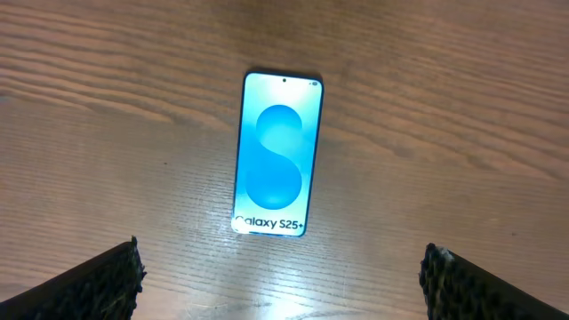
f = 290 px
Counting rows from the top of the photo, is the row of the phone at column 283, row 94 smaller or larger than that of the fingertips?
Smaller
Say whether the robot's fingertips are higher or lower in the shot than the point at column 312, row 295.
Higher
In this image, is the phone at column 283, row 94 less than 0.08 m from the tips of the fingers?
No
